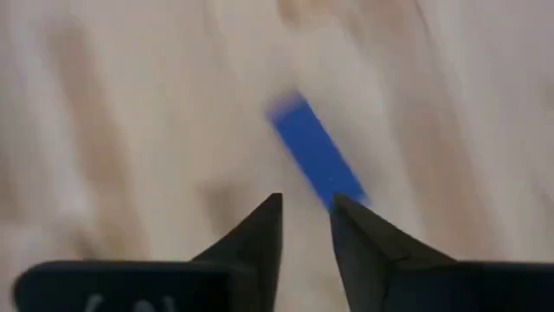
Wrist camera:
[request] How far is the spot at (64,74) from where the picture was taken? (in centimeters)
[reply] Relative to the camera, the spot at (64,74) sits at a depth of 21.4 centimeters.
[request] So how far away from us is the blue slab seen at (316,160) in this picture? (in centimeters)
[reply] The estimated depth of the blue slab seen at (316,160) from the camera is 18.2 centimeters.
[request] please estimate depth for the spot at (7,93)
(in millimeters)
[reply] Along the camera's viewing axis, the spot at (7,93) is 224 millimeters out.
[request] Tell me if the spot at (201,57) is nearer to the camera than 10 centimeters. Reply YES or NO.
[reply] NO
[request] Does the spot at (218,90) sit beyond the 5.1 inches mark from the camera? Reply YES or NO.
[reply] YES
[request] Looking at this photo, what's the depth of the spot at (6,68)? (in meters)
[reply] Seen from the camera, the spot at (6,68) lies at a depth of 0.224 meters.
